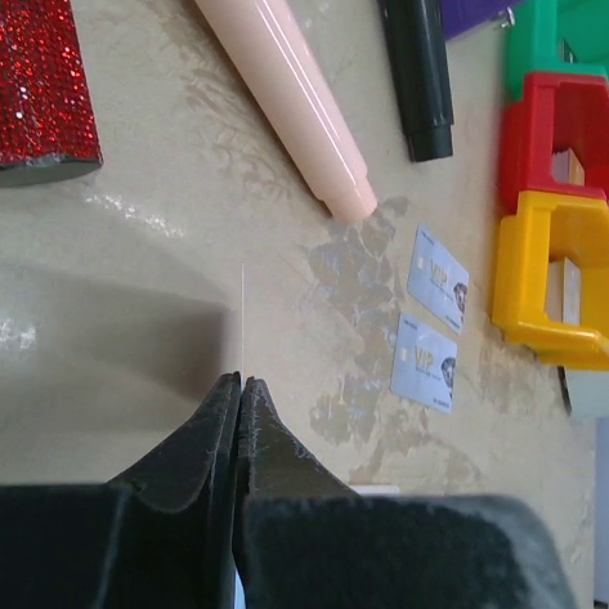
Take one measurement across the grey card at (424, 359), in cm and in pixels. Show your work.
Physical size: about 5.4 cm
Edges: (420, 401), (429, 326)
Size in pixels = sqrt((429 - 420)^2 + (401 - 326)^2) = 76 px
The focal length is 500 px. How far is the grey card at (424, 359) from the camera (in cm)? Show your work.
Distance = focal length * physical size / size in pixels = 500 * 5.4 / 76 = 35.5 cm
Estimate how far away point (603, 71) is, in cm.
44.1
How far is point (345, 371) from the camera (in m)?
0.284
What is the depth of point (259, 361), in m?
0.237
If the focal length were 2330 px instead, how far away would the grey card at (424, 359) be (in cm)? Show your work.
Distance = focal length * physical size / size in pixels = 2330 * 5.4 / 76 = 165.6 cm
